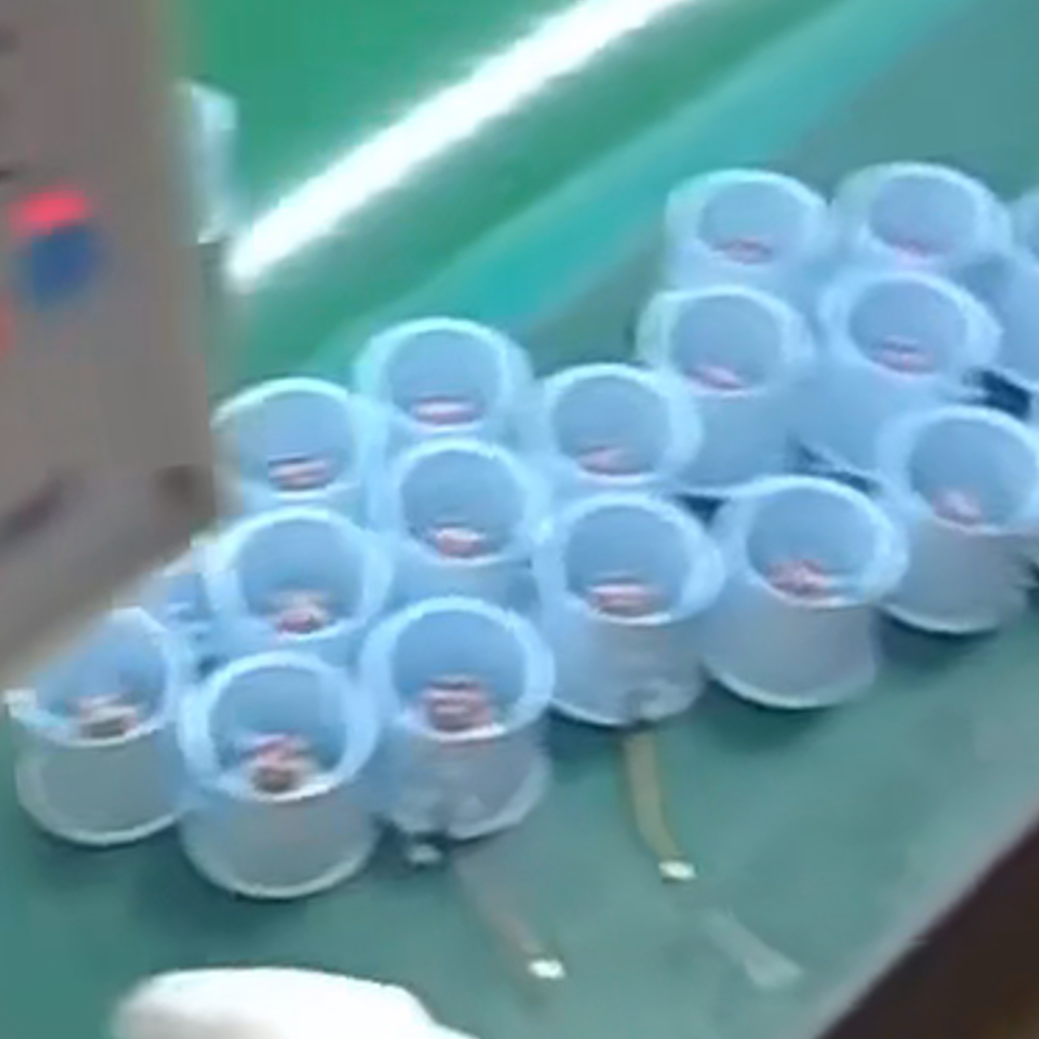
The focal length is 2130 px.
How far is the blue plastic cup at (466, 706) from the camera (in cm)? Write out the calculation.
Endpoints: (455, 596), (455, 844)
Real size ≈ 7.4 cm
Size in the image = 844 - 596 = 248 px
Distance = focal length · real size / size in the image = 2130 · 7.4 / 248 = 63.6 cm
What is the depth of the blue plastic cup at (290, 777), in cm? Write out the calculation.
Endpoints: (277, 651), (277, 901)
Real size ≈ 7.4 cm
Size in the image = 901 - 651 = 250 px
Distance = focal length · real size / size in the image = 2130 · 7.4 / 250 = 63.0 cm
